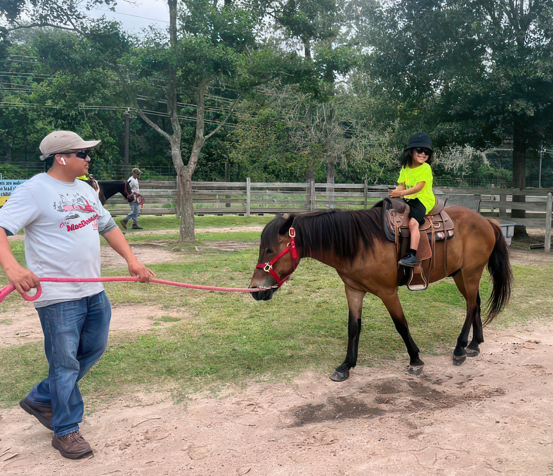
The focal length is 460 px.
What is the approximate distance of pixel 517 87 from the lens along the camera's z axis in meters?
12.9

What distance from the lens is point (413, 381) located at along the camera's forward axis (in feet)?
14.2

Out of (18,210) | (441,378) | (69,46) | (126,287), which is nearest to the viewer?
(18,210)

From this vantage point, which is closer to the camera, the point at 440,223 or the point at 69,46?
the point at 440,223

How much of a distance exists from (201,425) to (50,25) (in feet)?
39.2

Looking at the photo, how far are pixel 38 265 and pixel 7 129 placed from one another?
3670 cm

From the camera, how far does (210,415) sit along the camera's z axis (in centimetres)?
358

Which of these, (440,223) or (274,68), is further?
(274,68)

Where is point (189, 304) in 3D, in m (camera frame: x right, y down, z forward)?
(-1.30, 0.99, 6.91)

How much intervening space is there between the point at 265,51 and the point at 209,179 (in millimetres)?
22265

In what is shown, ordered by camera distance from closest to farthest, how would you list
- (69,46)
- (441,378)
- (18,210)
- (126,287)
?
(18,210), (441,378), (126,287), (69,46)

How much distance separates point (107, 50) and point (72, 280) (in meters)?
10.7

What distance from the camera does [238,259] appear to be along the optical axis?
10.2 metres

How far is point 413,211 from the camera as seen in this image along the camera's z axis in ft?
15.2

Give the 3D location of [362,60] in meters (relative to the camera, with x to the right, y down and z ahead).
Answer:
(2.95, -6.11, 15.95)

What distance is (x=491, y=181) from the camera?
43625 millimetres

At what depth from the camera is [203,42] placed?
440 inches

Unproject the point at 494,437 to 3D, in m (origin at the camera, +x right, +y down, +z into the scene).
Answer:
(1.52, 1.39, 3.24)

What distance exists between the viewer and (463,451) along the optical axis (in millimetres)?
3031

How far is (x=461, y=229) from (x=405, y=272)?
0.97m

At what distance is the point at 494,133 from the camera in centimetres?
1466

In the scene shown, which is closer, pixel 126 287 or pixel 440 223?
pixel 440 223

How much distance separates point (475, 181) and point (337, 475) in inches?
1723
